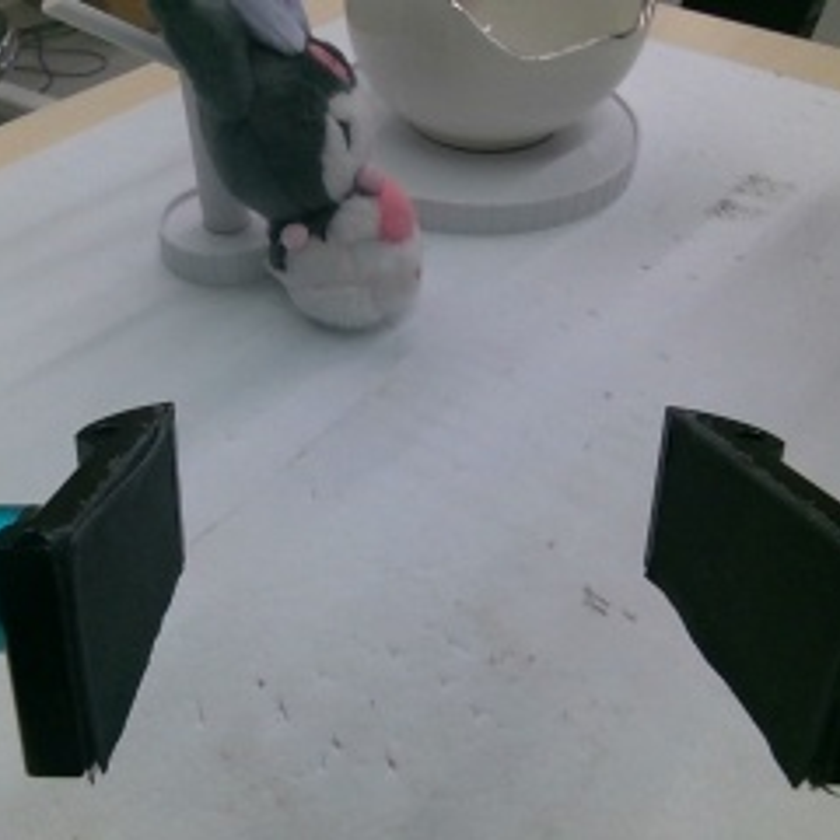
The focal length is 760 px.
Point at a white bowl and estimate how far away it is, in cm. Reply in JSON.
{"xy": [488, 68], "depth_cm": 29.9}
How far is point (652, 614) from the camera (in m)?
0.21
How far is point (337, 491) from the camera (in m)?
0.24
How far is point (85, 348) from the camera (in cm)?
28.7
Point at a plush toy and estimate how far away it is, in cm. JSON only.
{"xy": [285, 113], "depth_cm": 23.2}
